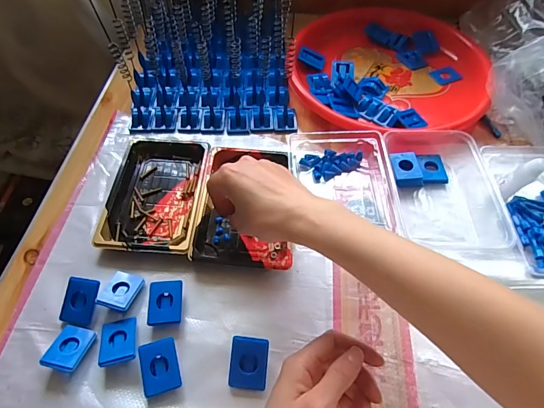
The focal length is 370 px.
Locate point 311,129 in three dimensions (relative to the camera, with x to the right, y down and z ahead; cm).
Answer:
(5.7, -11.2, 55.5)

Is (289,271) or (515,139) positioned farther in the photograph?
(515,139)

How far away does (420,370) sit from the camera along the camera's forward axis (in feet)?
1.23

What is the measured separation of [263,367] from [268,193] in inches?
6.32

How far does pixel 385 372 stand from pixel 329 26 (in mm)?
533

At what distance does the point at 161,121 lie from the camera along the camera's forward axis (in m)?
0.53

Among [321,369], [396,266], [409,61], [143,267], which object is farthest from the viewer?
[409,61]

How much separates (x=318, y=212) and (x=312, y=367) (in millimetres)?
125

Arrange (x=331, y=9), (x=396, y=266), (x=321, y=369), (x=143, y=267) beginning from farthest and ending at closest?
(x=331, y=9) → (x=143, y=267) → (x=321, y=369) → (x=396, y=266)

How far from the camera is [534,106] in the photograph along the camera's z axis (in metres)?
0.51

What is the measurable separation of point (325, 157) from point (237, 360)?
27.3cm

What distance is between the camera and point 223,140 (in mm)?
540

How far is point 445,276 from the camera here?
0.882 ft

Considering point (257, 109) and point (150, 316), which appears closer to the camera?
point (150, 316)

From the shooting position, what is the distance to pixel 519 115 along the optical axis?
20.80 inches

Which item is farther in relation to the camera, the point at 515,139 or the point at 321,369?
the point at 515,139

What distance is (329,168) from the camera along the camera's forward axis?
49.4 centimetres

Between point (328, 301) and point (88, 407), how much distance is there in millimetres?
248

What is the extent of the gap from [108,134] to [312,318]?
378mm

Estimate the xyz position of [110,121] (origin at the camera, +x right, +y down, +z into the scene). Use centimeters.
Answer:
(-24.5, -12.5, 54.0)

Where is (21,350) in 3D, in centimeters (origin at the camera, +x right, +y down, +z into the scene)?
(-24.9, 14.4, 36.6)

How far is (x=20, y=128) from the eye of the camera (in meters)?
0.92

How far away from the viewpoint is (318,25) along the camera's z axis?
24.79 inches
